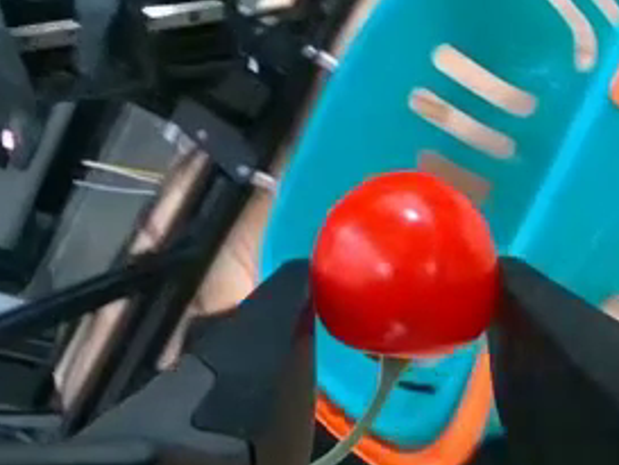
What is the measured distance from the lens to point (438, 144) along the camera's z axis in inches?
15.53

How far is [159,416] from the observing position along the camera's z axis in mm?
65

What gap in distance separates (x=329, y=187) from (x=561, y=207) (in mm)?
156

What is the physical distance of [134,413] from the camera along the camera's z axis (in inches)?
2.58

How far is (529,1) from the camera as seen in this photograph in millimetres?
357

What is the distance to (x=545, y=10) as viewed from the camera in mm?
358

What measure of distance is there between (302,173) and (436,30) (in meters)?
0.10

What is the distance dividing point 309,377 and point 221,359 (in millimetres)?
17

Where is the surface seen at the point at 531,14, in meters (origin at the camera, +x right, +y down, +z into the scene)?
(0.114, -0.111, 0.363)

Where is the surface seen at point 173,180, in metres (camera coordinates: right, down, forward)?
(-0.133, -0.053, 0.729)

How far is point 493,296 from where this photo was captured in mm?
98

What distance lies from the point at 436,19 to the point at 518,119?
0.237 feet

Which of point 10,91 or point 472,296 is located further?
point 10,91

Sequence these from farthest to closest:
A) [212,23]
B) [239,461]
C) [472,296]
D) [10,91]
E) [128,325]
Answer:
[128,325]
[212,23]
[10,91]
[472,296]
[239,461]

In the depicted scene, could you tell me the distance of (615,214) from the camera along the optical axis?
262 millimetres

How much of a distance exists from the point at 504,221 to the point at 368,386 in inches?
4.75

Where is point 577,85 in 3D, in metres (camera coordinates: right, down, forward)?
(0.139, -0.077, 0.372)

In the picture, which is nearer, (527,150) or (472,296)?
(472,296)

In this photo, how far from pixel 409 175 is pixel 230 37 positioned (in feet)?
0.96

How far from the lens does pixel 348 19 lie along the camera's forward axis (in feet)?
1.92

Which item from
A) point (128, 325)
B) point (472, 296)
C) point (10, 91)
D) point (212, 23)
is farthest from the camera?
point (128, 325)

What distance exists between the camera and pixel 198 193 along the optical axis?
64.2 cm

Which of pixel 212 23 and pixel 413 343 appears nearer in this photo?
pixel 413 343
